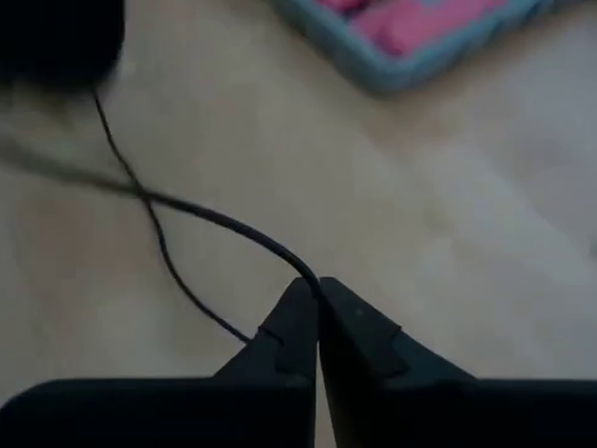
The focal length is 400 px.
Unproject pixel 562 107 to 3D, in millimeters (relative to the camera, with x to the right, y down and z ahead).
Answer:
(141, -62, 222)

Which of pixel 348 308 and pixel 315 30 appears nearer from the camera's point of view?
pixel 348 308

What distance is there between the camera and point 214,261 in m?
0.169

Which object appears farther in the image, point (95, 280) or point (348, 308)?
point (95, 280)

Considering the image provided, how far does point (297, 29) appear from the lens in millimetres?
243

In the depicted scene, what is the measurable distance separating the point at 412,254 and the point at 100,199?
0.142m

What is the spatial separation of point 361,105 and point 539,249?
0.357 feet

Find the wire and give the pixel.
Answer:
[273,245]

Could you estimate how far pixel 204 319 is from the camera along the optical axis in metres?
0.158

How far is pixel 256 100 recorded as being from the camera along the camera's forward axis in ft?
0.703

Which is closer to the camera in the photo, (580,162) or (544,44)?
(580,162)

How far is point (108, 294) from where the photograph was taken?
160mm

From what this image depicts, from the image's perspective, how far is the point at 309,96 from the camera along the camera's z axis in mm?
217

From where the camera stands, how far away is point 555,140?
0.211 m

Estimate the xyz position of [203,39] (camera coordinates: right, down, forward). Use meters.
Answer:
(-0.056, -0.109, 0.235)

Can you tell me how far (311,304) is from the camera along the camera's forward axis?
0.087 m

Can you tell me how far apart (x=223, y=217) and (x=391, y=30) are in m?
0.125

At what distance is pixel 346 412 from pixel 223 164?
0.141 m
